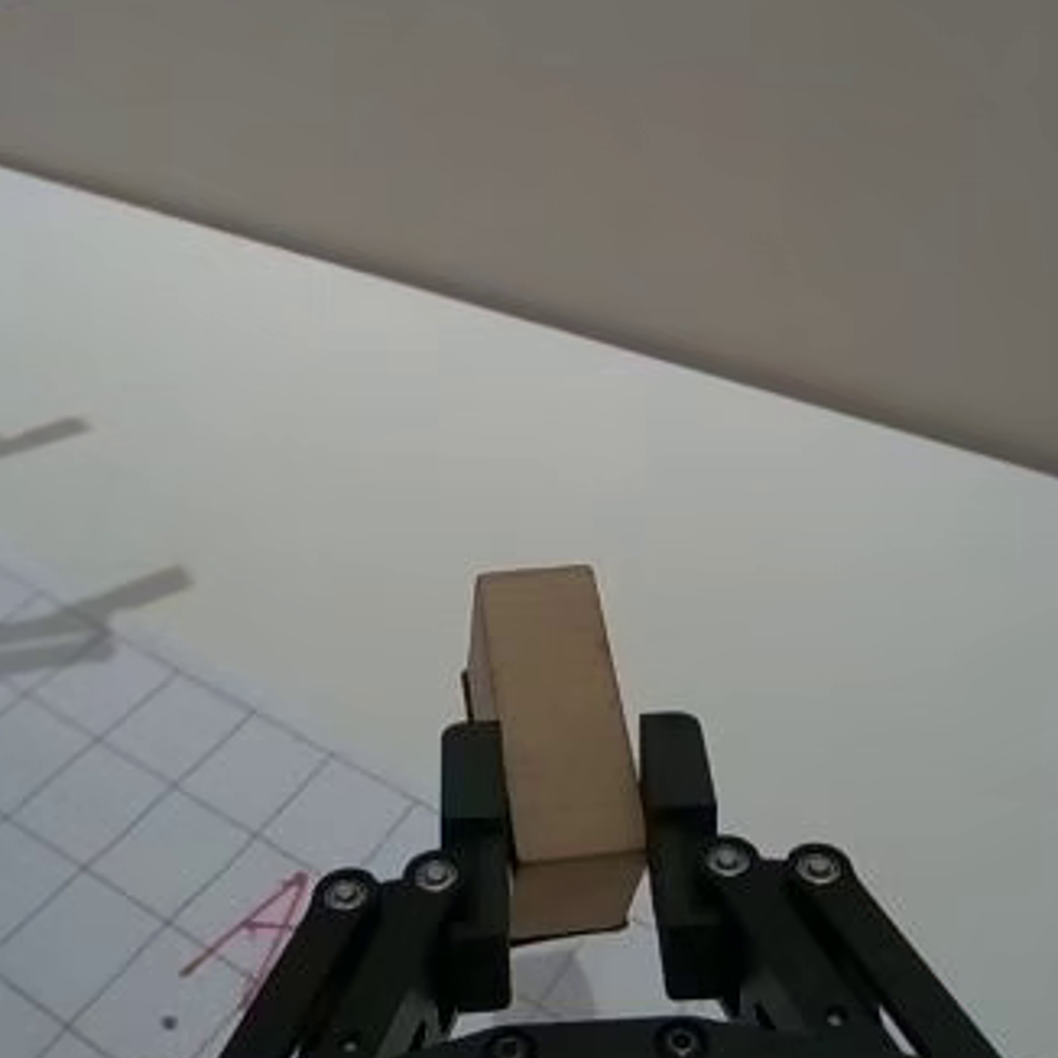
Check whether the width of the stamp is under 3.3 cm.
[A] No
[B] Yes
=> B
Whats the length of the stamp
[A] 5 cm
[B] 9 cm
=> A
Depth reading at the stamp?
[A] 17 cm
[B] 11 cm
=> A
